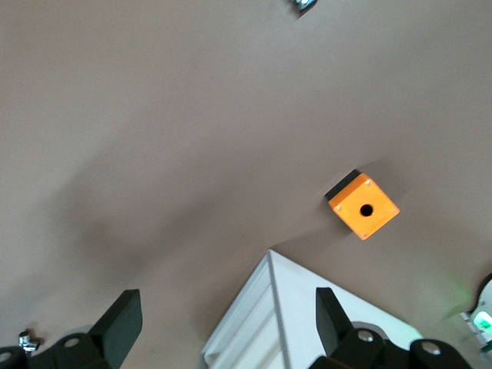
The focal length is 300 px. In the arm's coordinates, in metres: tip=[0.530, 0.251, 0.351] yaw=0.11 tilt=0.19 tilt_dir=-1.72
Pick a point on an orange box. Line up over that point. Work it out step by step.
Orange box: pixel (357, 200)
Where the gripper would land: (249, 158)
Offset right in the picture: about 0.167 m
Offset up in the picture: about -0.053 m
Picture right, in the arm's axes = (cos(yaw), sin(yaw)) = (cos(0.11), sin(0.11)) = (0.994, 0.110)
Picture up, in the arm's axes = (-sin(yaw), cos(yaw)) = (-0.110, 0.994)
Move = offset right * picture right + offset up * picture up = 0.167 * (0.994, 0.110) + (-0.053) * (-0.110, 0.994) = (0.172, -0.034) m
Goal = tip + move = (0.530, 0.251) + (0.172, -0.034) = (0.702, 0.217) m
Distance to move = sqrt(0.172^2 + (-0.034)^2) = 0.175 m
Lined up to begin with (within 0.02 m)? 0.175 >= 0.02, so no
